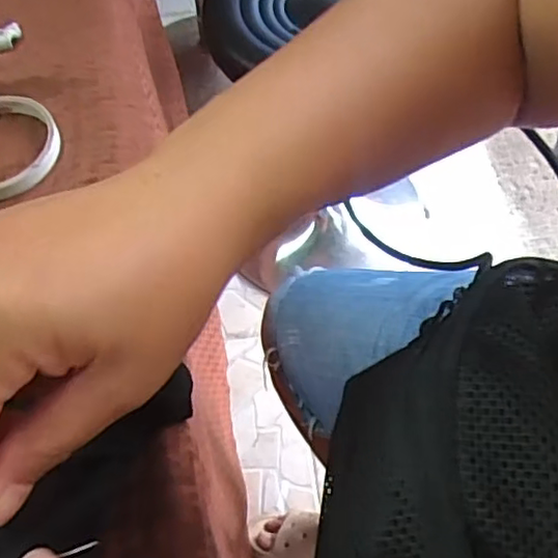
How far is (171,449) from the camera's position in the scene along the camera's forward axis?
0.335m

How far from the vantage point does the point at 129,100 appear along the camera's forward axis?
464 millimetres

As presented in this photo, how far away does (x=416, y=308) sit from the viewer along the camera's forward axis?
0.508 meters

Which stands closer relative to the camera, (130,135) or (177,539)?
(177,539)

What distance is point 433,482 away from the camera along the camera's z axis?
9.11 inches

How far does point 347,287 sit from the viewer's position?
0.583 metres

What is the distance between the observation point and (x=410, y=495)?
232 mm

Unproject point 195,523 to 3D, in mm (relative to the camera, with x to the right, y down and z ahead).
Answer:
(-41, 121, 322)

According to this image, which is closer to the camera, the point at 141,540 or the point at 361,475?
the point at 361,475

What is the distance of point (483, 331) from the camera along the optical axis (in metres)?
0.259

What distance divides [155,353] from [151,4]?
2.827 ft

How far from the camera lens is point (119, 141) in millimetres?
434

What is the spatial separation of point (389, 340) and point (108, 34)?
32.4 centimetres

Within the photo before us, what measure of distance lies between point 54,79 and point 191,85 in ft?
3.143

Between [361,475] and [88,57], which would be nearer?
[361,475]

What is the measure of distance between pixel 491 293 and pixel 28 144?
323mm

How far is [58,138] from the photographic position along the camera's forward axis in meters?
0.433

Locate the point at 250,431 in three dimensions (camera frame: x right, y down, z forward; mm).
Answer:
(-46, 243, 1032)

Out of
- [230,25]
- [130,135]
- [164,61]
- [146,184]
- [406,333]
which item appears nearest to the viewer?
[146,184]

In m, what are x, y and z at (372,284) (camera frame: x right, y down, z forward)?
(0.081, 0.005, 0.569)

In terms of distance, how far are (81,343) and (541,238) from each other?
1199 millimetres

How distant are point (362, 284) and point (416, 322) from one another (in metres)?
0.092

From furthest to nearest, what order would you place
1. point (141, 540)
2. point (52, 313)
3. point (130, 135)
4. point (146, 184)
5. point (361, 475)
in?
point (130, 135)
point (141, 540)
point (361, 475)
point (146, 184)
point (52, 313)
